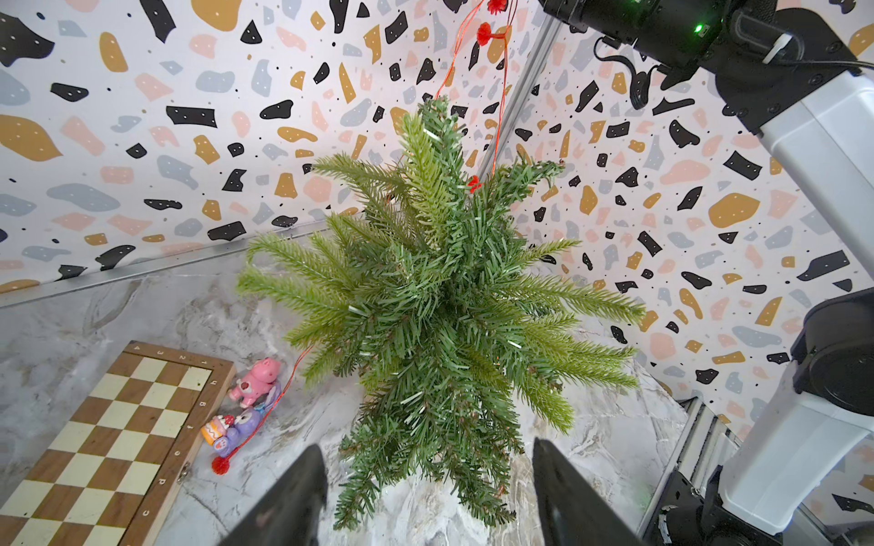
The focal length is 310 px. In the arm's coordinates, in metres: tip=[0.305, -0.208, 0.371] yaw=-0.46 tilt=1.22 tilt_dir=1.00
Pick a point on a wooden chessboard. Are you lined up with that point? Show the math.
Wooden chessboard: at (95, 495)
Spot straight below the gripper: (359, 527)
Offset right in the image ≈ -0.238 m
Offset up in the image ≈ 0.029 m
Image right, in the arm's axes = (cos(yaw), sin(yaw)) = (cos(-0.46), sin(-0.46)) = (0.896, -0.444)
Image up, in the arm's axes = (-sin(yaw), cos(yaw)) = (0.444, 0.896)
Move = offset right · image right + offset up · image up = -0.238 · (0.896, -0.444) + 0.029 · (0.444, 0.896) = (-0.200, 0.132) m
Target = tip + move = (0.305, -0.208) + (-0.200, 0.132) = (0.105, -0.076) m
Distance to move = √((-0.200)² + 0.132²) = 0.240 m
Lined up (within 0.02 m)? 0.240 ≥ 0.02, so no
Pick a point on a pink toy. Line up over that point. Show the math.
Pink toy: at (256, 383)
Spot straight below the gripper: (359, 527)
Offset right in the image ≈ -0.138 m
Offset up in the image ≈ 0.152 m
Image right, in the arm's axes = (cos(yaw), sin(yaw)) = (cos(-0.46), sin(-0.46)) = (0.896, -0.444)
Image up, in the arm's axes = (-sin(yaw), cos(yaw)) = (0.444, 0.896)
Move = offset right · image right + offset up · image up = -0.138 · (0.896, -0.444) + 0.152 · (0.444, 0.896) = (-0.056, 0.197) m
Target = tip + move = (0.305, -0.208) + (-0.056, 0.197) = (0.249, -0.011) m
Distance to move = √((-0.056)² + 0.197²) = 0.205 m
Lined up to begin with (within 0.02 m)? 0.205 ≥ 0.02, so no
